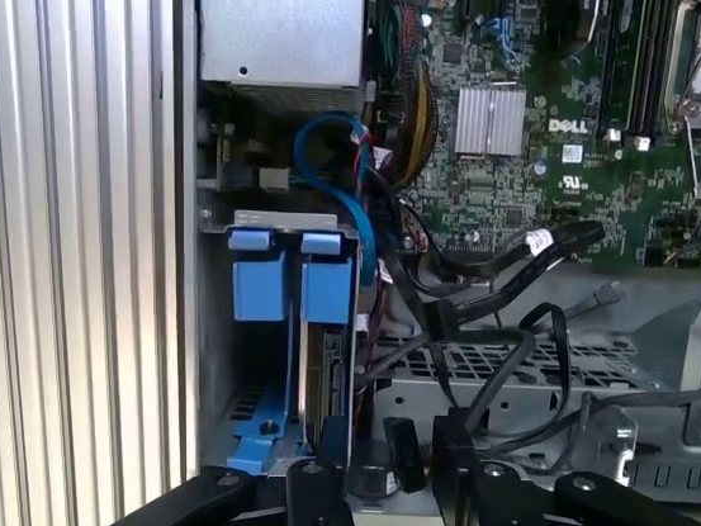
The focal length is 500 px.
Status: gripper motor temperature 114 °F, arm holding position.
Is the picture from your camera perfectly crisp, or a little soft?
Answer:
It is a little soft, with fine details somewhat blurred.
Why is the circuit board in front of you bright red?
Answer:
The circuit board isn't red; it is green.
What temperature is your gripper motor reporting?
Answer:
My gripper motor is reporting 114 °F.
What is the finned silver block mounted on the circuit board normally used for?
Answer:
It is a heatsink, used to draw heat away from a chip and release it into the air.
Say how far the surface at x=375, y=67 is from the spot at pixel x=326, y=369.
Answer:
Approx. 0.200m.
